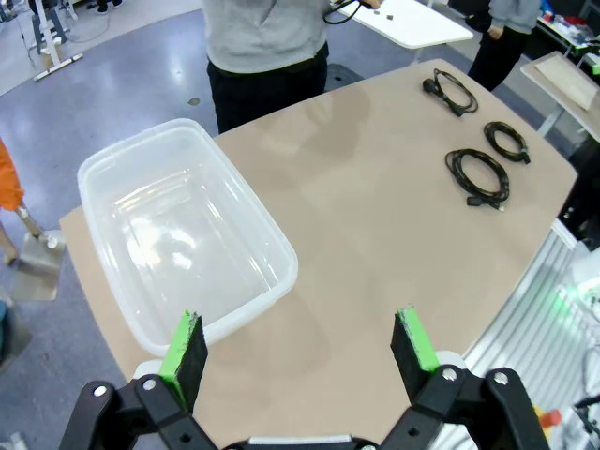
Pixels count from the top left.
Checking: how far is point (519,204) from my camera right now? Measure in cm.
66.1cm
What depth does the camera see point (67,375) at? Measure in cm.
111.7cm
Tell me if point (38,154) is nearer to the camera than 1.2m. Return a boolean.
false
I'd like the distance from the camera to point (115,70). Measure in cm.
219.4cm
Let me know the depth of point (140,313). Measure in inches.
15.4in
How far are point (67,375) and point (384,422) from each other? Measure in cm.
134.6cm
